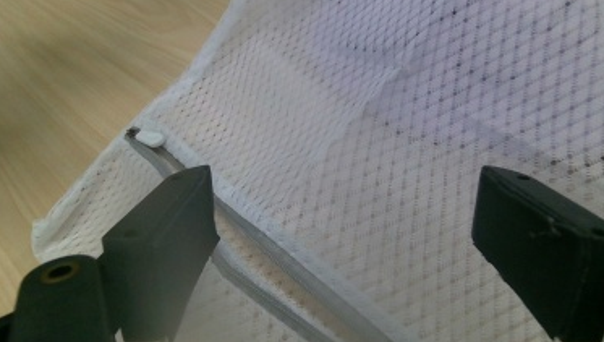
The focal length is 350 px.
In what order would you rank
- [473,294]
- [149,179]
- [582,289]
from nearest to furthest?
[582,289], [473,294], [149,179]

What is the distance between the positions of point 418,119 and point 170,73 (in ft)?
0.59

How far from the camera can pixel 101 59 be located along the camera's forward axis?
0.28m

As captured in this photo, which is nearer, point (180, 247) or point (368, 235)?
point (180, 247)

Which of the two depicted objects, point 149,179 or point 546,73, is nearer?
point 546,73

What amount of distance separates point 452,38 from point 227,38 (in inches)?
5.72

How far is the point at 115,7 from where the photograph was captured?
314 millimetres

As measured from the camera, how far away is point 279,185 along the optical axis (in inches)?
7.44

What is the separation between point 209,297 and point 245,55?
15.4 centimetres

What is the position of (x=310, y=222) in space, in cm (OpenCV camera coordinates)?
(0.4, 2.5, 17.4)

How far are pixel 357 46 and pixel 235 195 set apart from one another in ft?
0.38

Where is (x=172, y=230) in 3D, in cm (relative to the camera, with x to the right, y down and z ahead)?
(-2.6, 1.2, 7.3)

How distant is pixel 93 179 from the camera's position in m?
0.22

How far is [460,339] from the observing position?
0.14 meters

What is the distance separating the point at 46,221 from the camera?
21.7cm

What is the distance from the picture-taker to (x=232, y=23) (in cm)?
23.8

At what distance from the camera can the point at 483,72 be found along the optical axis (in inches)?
6.76

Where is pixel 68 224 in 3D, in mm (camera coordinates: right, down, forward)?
(-138, 32, 212)

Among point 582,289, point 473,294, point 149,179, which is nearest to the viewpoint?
point 582,289

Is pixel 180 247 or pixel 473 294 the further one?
pixel 473 294

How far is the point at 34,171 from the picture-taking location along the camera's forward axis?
24.1cm

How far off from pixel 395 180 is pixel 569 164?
7.7 cm

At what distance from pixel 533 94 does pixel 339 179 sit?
101mm
